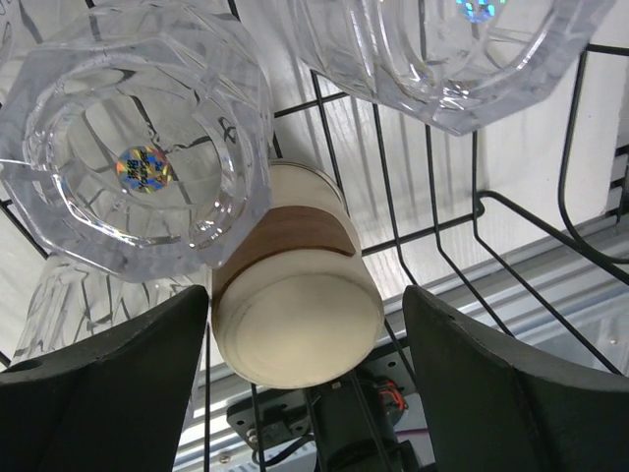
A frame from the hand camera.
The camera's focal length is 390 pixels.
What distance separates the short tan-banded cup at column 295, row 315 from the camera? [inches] About 5.3 in
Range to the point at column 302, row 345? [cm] About 14.2 cm
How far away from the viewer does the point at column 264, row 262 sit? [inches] About 5.3 in
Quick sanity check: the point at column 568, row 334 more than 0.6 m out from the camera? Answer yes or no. No
